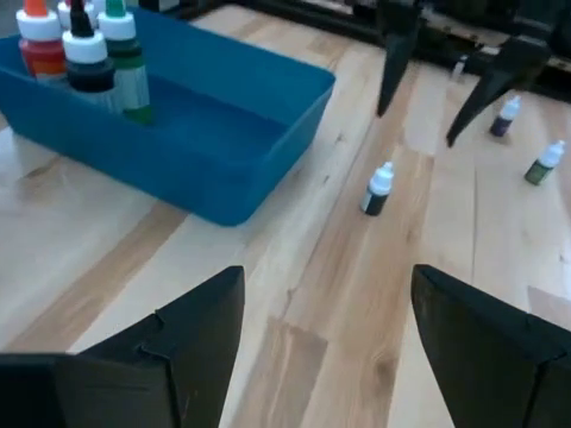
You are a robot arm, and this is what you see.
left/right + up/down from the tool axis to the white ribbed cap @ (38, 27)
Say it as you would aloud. Twenty centimetres left, nine centimetres up.
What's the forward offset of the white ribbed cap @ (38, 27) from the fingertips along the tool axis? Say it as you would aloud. Twenty-one centimetres.
